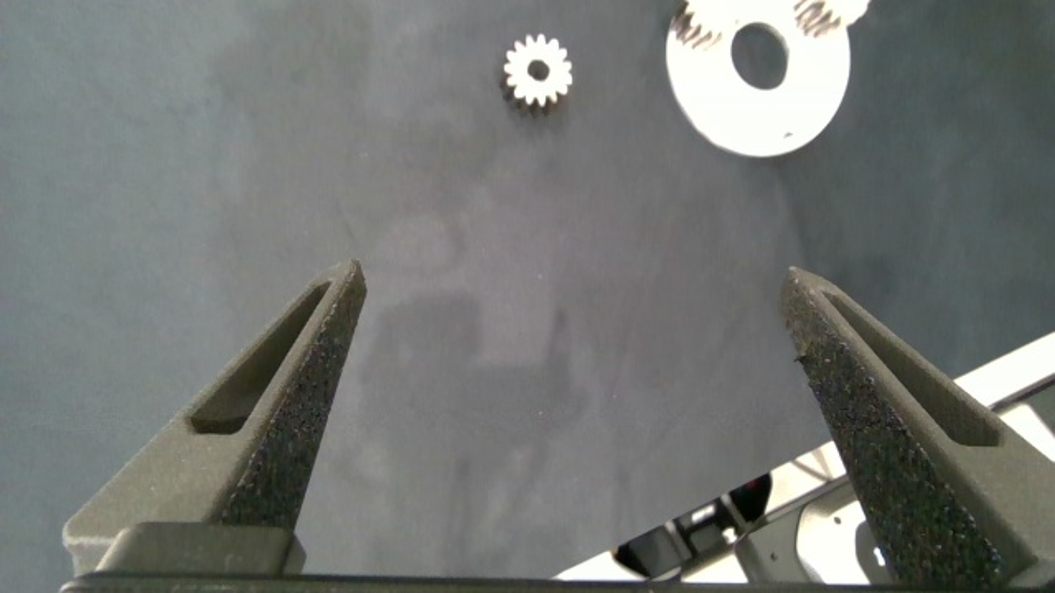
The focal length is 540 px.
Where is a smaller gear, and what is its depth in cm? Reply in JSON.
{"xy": [536, 81], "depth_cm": 32.8}
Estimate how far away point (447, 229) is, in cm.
34.5
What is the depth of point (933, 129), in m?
0.41
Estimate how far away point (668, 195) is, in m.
0.37
